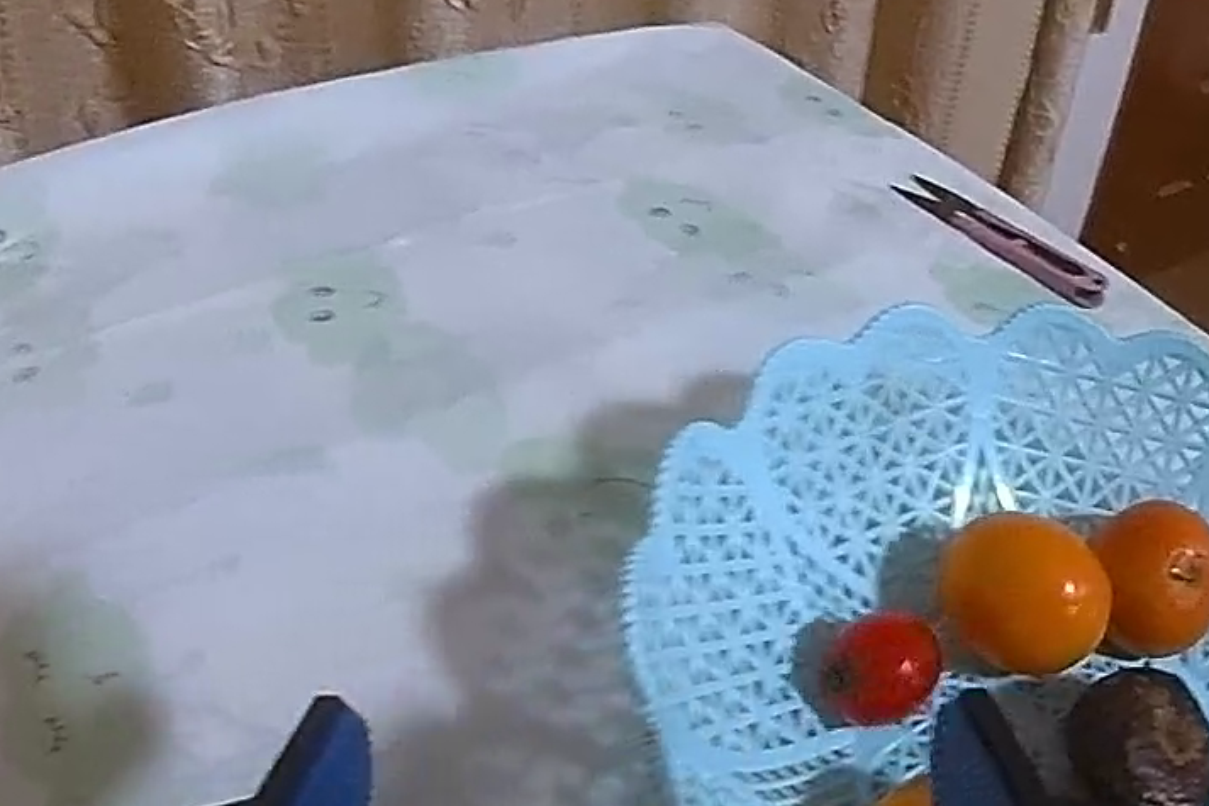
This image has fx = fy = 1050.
**For the quickest grab of the brown rough fruit located at x=1136, y=732, should the gripper parked at the right or left edge of the picture be used?**
Right

**In a photo editor, should I drag the red tomato located at x=882, y=664 left or right to bring it horizontally closer to the brown rough fruit located at x=1136, y=732?**
Right

**Which way should the gripper drift, right or left, to steer clear of the red tomato located at x=882, y=664?**
Left

